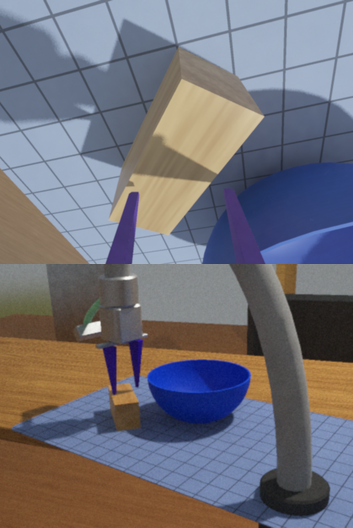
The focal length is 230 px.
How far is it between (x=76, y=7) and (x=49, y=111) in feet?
0.239

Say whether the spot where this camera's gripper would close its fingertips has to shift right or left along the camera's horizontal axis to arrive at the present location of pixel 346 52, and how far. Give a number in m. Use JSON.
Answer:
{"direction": "right", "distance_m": 0.102}

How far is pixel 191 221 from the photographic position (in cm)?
23.6

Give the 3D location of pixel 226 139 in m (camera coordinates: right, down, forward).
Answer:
(0.025, 0.004, 0.113)

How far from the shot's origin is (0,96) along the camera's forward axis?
0.499ft

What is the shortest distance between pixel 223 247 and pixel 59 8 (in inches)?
6.53

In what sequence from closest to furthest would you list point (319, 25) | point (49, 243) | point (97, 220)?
point (319, 25)
point (97, 220)
point (49, 243)

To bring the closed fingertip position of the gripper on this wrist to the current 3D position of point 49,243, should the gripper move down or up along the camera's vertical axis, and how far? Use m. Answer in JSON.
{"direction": "down", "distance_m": 0.846}

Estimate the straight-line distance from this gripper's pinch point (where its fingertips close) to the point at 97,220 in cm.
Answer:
14.6

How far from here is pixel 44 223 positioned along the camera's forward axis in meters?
1.651

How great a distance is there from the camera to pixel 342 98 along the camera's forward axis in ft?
0.521

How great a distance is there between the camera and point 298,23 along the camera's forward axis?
13.1 centimetres

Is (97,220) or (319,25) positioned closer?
(319,25)

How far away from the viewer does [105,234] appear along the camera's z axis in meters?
0.246

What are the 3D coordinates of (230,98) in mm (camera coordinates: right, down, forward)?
(25, -15, 105)

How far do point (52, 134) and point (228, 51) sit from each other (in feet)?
0.452

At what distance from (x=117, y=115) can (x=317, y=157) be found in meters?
0.163

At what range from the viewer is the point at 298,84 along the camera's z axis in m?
0.152

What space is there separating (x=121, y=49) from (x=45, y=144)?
98mm

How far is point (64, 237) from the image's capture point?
1.759 metres

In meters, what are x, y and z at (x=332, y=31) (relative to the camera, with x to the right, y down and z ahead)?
(0.091, -0.059, 0.134)

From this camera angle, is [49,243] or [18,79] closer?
[18,79]

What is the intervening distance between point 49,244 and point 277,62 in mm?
2187

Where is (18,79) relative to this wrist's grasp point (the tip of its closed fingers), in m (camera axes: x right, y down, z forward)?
(-0.103, -0.067, 0.020)

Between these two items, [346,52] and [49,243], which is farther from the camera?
[49,243]

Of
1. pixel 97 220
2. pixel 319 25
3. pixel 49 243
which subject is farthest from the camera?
pixel 49 243

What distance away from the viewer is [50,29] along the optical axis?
13.0cm
